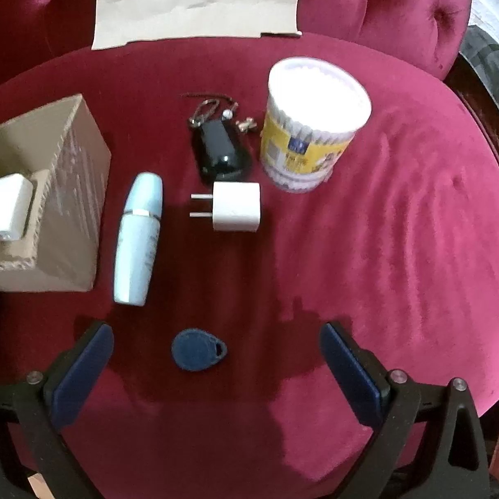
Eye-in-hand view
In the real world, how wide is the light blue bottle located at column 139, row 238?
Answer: 2.7 centimeters
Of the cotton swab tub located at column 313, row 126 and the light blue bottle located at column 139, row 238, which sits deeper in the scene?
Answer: the light blue bottle
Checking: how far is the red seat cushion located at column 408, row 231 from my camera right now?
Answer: 17.5 centimeters
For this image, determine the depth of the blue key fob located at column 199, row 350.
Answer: 14.6 centimeters
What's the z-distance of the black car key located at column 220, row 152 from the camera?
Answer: 15.7 centimeters
